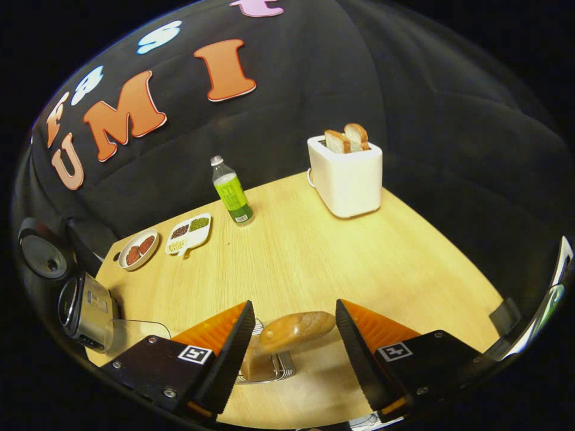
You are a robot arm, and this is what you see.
farther object (the spot at pixel (199, 265) | the spot at pixel (213, 231)) ... spot at pixel (213, 231)
spatial distance the spot at pixel (328, 169) to the spot at pixel (213, 231) (cm) ... 36
depth at the spot at pixel (169, 264) (cm) ... 44
